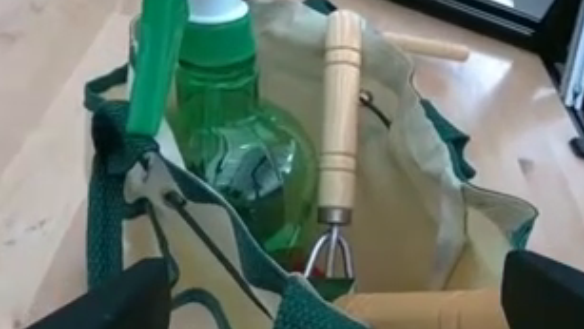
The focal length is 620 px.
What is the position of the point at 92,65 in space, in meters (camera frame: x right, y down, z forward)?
(-0.146, -0.072, 0.446)

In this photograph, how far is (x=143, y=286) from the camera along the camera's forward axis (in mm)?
91

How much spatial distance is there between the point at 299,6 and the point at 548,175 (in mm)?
351

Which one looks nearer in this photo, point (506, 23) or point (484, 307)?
point (484, 307)

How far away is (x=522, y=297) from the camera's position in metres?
0.100

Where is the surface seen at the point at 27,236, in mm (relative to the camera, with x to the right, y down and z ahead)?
(-138, 38, 315)

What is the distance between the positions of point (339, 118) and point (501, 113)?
39.2cm

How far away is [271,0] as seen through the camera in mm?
281

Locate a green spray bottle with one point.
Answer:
(214, 67)

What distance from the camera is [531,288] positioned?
9.7 cm

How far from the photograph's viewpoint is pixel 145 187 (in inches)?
7.47

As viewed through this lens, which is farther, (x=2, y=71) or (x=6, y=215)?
(x=2, y=71)

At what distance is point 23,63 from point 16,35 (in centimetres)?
3.5

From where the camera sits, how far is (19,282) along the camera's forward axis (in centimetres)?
29.5

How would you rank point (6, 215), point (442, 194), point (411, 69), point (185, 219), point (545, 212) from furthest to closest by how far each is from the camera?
point (545, 212)
point (6, 215)
point (411, 69)
point (442, 194)
point (185, 219)

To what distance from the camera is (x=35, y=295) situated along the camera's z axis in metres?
0.293

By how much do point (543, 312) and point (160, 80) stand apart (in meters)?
0.132

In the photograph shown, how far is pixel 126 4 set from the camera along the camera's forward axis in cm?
52.4
